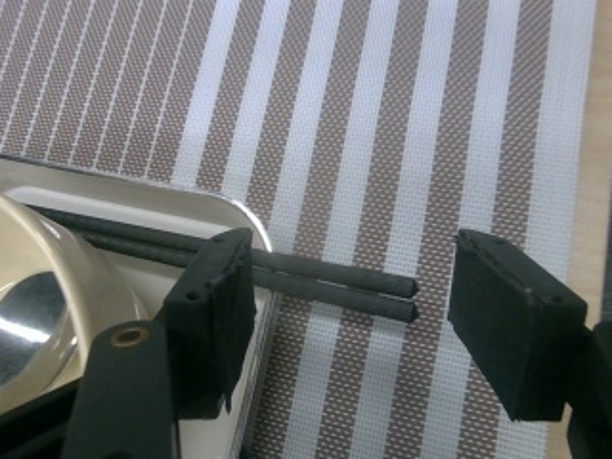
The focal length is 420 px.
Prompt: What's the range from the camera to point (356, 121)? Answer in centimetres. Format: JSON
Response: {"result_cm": 16.0}

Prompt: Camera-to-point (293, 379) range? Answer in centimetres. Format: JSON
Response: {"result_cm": 14.8}

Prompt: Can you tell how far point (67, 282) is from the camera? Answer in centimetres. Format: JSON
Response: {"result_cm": 9.3}

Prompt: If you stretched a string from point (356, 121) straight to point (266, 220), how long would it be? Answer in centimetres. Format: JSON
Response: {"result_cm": 5.2}

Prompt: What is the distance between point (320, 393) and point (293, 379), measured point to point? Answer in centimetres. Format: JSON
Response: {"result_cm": 1.1}

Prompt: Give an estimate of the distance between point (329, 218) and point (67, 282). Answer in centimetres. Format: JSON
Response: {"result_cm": 8.9}

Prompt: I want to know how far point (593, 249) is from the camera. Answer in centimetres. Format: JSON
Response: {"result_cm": 15.4}

